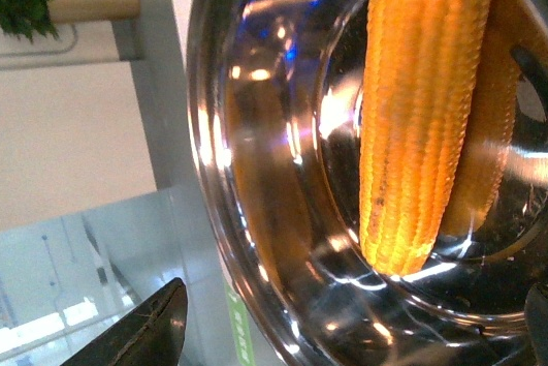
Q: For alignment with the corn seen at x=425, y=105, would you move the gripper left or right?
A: Right.
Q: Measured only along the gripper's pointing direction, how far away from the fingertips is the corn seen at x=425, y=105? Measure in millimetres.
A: 88 mm.
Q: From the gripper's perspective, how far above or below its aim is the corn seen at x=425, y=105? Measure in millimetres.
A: Up by 21 mm.
